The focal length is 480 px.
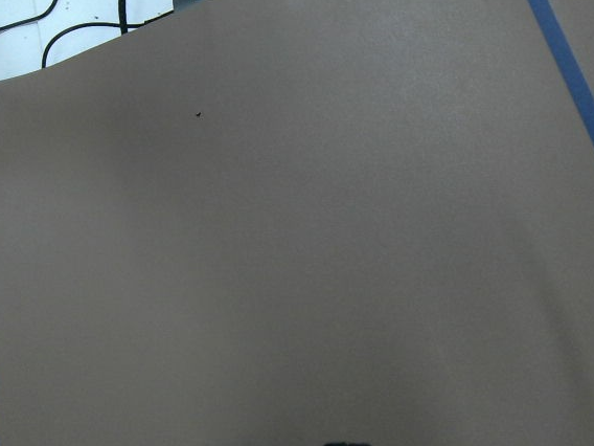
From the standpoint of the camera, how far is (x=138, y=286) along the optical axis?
0.305 metres

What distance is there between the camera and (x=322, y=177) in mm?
289

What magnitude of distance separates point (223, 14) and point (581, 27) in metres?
0.221

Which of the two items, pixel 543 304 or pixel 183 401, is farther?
pixel 183 401

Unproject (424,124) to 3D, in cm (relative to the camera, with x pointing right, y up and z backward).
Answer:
(7.4, 5.8, -28.1)

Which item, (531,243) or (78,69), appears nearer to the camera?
(531,243)

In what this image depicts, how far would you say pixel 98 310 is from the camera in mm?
308

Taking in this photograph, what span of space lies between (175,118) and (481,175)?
195mm

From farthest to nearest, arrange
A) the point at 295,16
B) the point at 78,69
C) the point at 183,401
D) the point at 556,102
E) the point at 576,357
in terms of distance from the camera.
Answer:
1. the point at 78,69
2. the point at 295,16
3. the point at 183,401
4. the point at 556,102
5. the point at 576,357

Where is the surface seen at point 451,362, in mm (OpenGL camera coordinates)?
(82, -74, -256)

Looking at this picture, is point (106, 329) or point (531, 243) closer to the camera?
point (531, 243)

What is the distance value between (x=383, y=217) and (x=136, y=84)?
191 mm

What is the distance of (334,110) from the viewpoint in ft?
0.967

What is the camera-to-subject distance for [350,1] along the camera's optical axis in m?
0.304

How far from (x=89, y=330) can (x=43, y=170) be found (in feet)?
0.381

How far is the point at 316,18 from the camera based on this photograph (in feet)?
1.011

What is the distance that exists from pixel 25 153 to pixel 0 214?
0.148 ft

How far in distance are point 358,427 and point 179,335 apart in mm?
116

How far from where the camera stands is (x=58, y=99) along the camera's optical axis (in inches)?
13.47

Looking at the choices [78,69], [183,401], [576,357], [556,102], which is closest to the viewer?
[576,357]

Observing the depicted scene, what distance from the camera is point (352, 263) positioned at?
0.277 meters

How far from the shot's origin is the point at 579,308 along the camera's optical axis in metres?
0.246

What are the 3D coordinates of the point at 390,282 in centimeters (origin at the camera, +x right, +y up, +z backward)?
(5.2, -3.3, -27.0)
